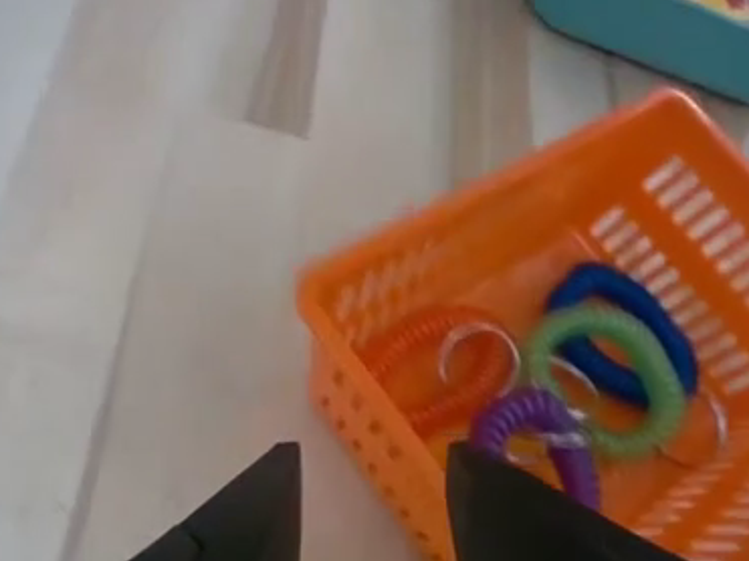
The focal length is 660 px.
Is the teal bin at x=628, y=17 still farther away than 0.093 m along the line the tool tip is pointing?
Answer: yes
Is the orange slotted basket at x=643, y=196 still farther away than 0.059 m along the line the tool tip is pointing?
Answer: yes
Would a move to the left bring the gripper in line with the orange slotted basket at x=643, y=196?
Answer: no
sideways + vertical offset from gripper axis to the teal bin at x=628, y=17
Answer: right: 0.118 m, up: 0.095 m
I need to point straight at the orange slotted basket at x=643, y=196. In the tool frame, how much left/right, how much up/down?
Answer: right: 0.098 m, up: 0.030 m
